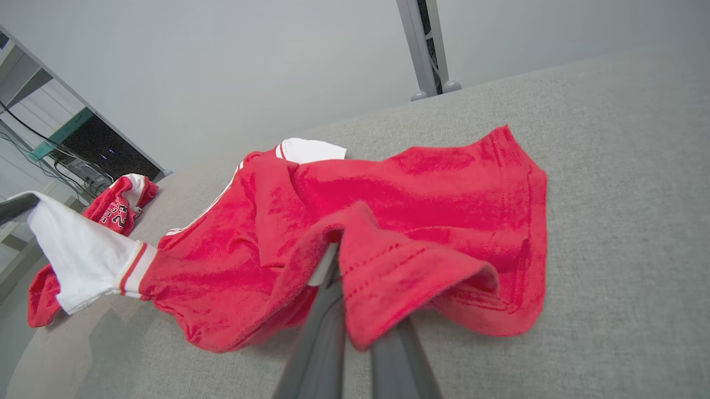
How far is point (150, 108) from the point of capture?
799mm

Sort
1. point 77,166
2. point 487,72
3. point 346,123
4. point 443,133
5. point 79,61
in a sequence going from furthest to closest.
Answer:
point 77,166 → point 79,61 → point 487,72 → point 346,123 → point 443,133

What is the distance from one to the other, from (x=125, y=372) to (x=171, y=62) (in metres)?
0.697

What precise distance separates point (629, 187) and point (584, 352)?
11.6 centimetres

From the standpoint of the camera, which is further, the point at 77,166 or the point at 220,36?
the point at 77,166

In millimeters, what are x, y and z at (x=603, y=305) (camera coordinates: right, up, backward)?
(133, -57, -143)

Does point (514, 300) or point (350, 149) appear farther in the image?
point (350, 149)

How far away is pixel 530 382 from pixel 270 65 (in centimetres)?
70.3

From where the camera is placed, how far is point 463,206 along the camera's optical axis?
19.8 centimetres

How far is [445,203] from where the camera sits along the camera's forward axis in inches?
7.98

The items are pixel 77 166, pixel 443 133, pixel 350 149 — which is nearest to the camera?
pixel 443 133

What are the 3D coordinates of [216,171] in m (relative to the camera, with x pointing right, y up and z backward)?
(-0.240, 0.047, -0.477)

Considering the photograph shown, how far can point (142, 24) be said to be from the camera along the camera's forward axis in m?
0.604

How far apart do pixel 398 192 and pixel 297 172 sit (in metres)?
0.110

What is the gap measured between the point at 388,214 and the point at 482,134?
12.7cm

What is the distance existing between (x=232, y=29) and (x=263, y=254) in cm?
58.8

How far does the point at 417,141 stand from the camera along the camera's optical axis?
29.1cm

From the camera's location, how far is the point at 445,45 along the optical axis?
21.63 inches

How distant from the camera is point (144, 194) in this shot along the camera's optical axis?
0.505m

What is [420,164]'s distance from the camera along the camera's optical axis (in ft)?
0.777

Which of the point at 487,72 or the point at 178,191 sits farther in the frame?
the point at 487,72

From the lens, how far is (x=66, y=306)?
0.184 m

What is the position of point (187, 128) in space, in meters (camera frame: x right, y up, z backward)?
(-0.514, 0.216, -0.839)
